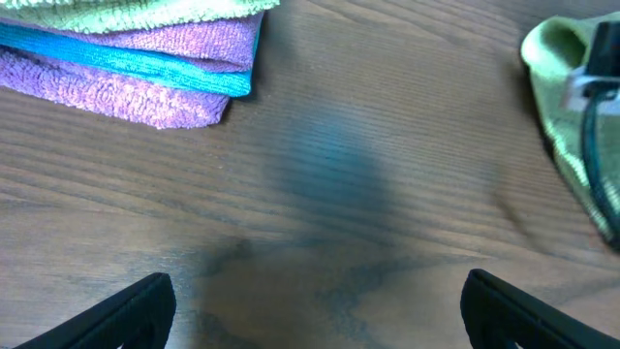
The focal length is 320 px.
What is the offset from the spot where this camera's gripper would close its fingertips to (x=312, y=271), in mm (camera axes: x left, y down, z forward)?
(-1, 20, 79)

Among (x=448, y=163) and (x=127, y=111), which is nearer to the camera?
(x=127, y=111)

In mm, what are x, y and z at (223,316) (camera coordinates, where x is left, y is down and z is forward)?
(45, 72, 159)

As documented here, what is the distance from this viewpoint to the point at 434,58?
25.5 centimetres

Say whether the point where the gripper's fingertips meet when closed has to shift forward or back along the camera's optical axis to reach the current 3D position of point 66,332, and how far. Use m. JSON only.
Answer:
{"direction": "back", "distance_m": 0.032}

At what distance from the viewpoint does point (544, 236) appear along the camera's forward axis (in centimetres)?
21.0

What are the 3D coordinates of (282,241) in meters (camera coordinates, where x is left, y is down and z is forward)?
(0.017, 0.038, 0.178)

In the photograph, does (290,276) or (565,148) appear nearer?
(290,276)

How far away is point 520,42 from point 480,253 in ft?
0.681

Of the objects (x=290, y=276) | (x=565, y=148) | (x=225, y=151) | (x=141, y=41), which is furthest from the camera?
(x=565, y=148)

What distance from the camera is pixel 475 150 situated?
226 millimetres

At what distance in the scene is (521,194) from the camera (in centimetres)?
21.9

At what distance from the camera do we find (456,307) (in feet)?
0.594

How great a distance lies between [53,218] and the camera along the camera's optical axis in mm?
161

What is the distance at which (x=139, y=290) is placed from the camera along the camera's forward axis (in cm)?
8.3

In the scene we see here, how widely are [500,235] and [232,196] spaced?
0.173 meters

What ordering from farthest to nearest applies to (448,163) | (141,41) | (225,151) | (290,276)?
(448,163) → (225,151) → (290,276) → (141,41)

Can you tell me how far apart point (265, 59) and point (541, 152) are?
0.217m

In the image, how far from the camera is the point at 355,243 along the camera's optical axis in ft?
0.607

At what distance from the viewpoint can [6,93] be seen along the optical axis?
0.597 feet

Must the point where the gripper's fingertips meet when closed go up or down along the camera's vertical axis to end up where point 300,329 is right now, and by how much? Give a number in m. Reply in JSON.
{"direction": "down", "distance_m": 0.046}

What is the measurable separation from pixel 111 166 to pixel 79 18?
0.080 meters

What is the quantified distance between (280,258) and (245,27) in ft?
0.397

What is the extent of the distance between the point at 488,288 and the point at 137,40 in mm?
165

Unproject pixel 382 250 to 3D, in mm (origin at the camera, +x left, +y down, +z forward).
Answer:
(-41, 45, 186)

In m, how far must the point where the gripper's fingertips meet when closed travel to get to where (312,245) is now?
0.085
